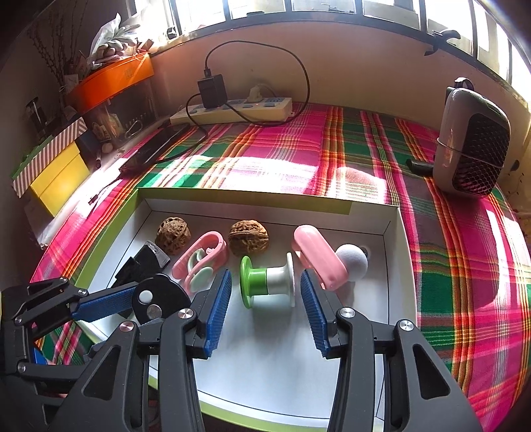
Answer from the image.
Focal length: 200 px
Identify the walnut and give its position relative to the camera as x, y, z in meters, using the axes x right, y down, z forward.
(-0.010, 0.010, 0.141)
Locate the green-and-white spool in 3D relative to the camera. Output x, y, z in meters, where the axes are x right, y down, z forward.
(0.002, 0.035, 0.116)
